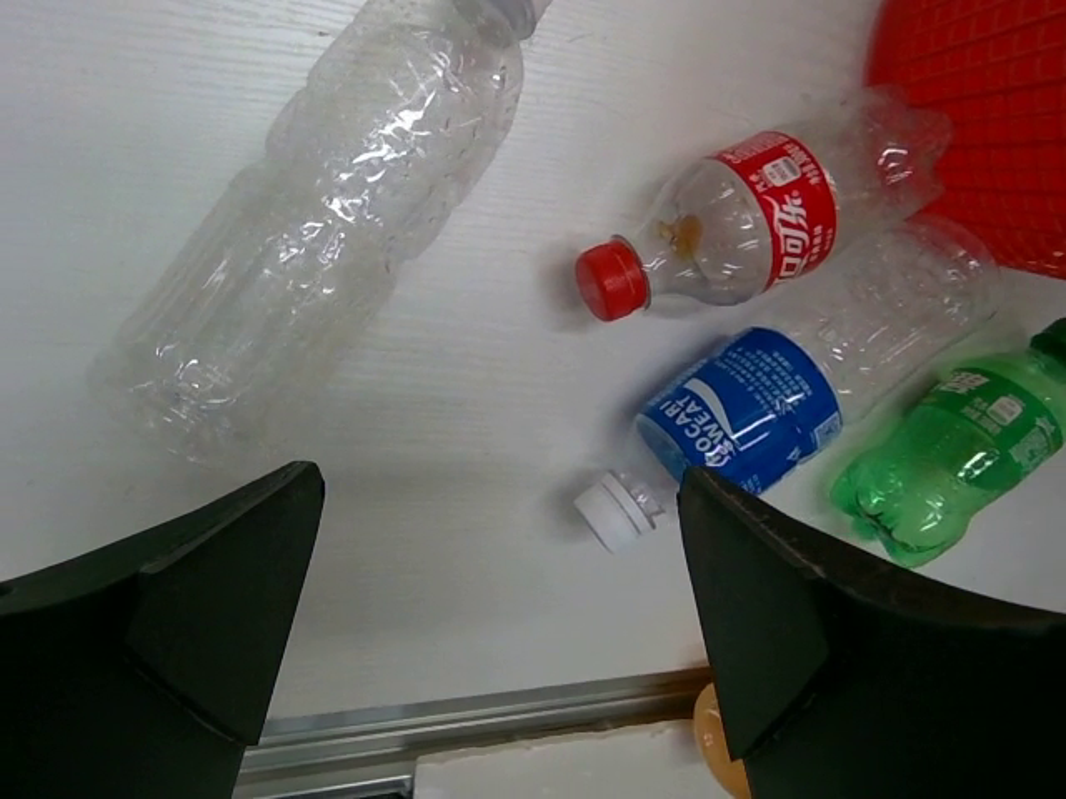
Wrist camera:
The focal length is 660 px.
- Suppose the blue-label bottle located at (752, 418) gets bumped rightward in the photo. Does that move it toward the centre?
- no
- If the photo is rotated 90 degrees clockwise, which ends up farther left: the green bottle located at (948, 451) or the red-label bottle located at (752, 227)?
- the green bottle
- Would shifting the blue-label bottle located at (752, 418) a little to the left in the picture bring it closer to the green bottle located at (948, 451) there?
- no
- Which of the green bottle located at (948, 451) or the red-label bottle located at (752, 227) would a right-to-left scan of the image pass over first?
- the green bottle
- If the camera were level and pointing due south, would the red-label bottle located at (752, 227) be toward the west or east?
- west
